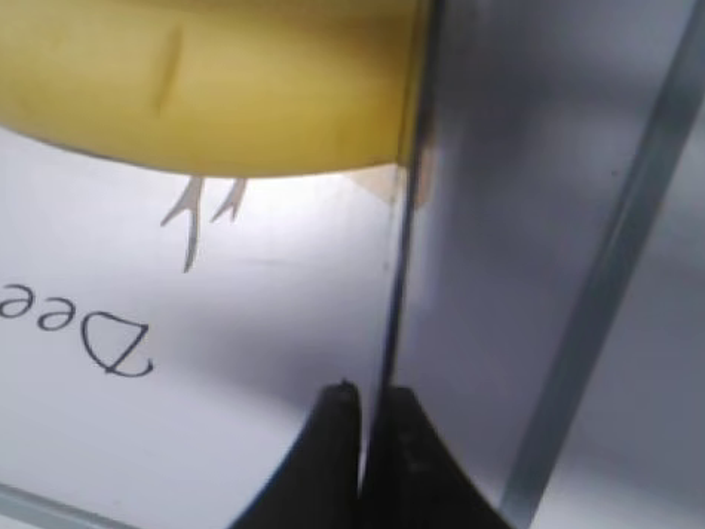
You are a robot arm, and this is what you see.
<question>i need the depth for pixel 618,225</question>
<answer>138 millimeters</answer>
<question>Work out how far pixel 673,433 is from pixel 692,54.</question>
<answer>76 millimeters</answer>
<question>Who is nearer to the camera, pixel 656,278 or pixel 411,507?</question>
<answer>Pixel 411,507</answer>
